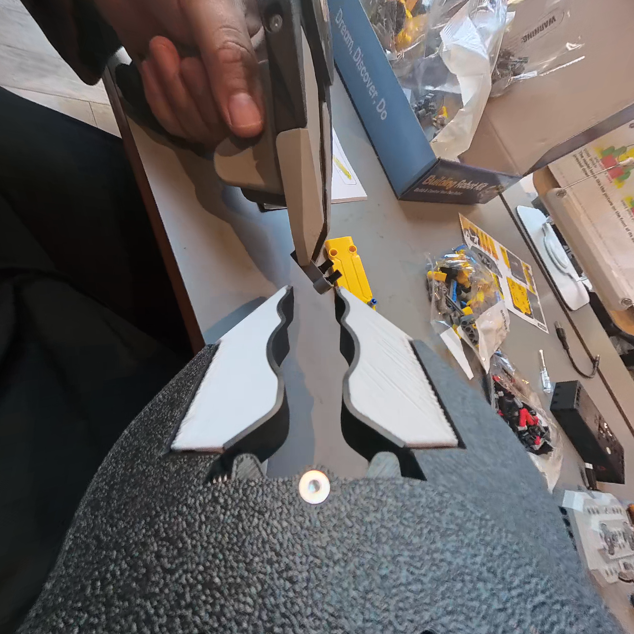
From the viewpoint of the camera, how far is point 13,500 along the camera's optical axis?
15.2 centimetres

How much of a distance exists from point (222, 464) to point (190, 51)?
0.638 feet

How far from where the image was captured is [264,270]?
185 mm

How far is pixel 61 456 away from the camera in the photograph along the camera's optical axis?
0.558 ft

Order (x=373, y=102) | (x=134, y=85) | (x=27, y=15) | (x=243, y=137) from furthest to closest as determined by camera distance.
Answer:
(x=27, y=15) > (x=373, y=102) > (x=134, y=85) > (x=243, y=137)

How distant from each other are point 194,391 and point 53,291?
0.219 m

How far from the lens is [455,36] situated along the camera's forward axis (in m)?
0.225

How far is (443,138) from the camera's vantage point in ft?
0.883

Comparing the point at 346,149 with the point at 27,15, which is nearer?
the point at 346,149

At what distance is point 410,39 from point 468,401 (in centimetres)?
43.1

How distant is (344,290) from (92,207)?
0.267 m

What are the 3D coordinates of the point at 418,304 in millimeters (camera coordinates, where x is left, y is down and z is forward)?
(-100, -13, 262)

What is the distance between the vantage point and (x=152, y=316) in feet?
0.875

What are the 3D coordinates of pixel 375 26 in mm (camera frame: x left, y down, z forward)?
(-67, -332, 305)

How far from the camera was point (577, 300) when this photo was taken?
51.8 cm

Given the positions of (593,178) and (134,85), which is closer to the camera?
(134,85)

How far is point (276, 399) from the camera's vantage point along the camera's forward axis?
0.243ft

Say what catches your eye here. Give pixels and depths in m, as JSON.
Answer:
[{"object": "blue box", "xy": [394, 113], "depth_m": 0.287}, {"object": "beam", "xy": [317, 276], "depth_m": 0.155}, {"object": "yellow panel", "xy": [350, 271], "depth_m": 0.210}]
